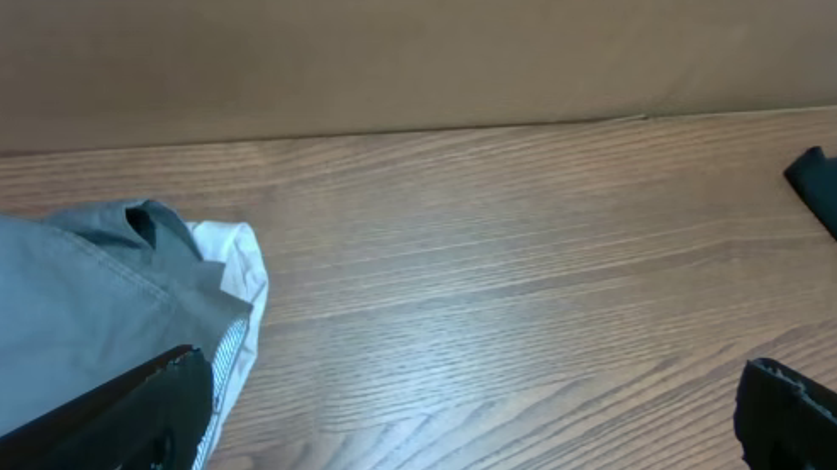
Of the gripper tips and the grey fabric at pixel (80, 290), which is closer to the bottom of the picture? The gripper tips
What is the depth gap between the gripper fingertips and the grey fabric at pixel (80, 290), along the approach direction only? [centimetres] 18.8 centimetres
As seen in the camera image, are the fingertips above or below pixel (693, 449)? Above
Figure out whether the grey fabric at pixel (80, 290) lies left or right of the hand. Left
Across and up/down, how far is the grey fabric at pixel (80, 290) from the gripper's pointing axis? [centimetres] Left: 23.2 centimetres / down: 12.6 centimetres
